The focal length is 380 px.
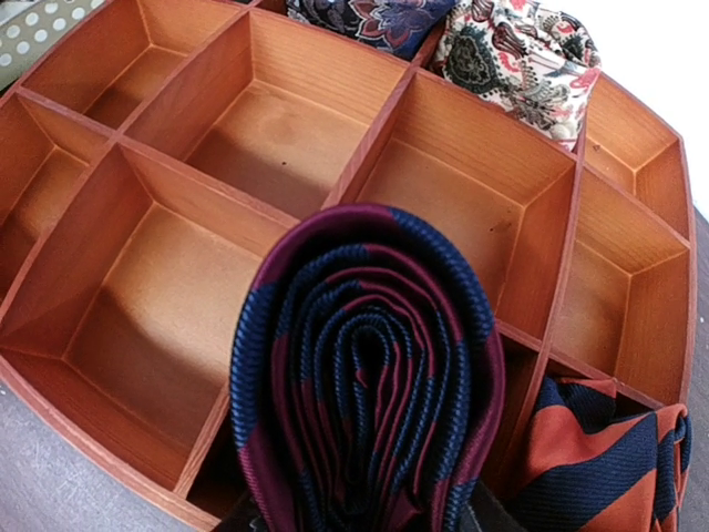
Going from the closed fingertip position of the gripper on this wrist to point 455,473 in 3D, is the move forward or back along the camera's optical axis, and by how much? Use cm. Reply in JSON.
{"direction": "back", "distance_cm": 2.9}

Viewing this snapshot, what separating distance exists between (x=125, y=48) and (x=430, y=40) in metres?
0.179

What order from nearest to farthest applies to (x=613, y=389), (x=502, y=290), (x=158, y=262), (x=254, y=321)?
(x=254, y=321) → (x=613, y=389) → (x=158, y=262) → (x=502, y=290)

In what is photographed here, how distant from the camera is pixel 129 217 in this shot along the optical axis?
144mm

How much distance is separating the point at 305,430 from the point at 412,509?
1.10 inches

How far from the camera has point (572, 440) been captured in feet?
0.324

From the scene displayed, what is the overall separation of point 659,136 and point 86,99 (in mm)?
361

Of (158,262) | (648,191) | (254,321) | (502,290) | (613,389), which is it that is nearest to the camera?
(254,321)

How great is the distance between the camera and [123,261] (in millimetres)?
146

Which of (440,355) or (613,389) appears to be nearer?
(440,355)

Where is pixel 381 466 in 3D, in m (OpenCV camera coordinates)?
(0.005, 0.042, 0.071)

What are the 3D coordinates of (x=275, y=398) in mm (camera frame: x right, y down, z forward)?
(-16, 26, 67)

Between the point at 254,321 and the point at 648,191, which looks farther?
the point at 648,191

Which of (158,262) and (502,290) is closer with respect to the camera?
(158,262)

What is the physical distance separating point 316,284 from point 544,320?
97 mm

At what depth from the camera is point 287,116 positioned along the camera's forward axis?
18.2cm

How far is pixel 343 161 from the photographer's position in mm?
177

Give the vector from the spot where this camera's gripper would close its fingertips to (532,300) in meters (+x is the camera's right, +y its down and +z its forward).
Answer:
(0.069, -0.040, 0.050)

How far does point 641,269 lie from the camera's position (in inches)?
7.01

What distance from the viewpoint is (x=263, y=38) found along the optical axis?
0.163m

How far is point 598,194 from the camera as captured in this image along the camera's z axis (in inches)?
6.21

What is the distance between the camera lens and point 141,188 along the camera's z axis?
144 millimetres

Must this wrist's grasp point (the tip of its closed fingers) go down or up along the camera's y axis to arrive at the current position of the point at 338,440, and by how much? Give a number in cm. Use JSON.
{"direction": "up", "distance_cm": 1.7}

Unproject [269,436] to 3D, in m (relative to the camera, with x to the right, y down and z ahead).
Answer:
(-0.017, 0.033, 0.066)

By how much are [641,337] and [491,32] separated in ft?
0.562

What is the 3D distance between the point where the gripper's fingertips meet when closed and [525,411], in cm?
5.7

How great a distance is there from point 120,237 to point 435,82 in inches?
6.15
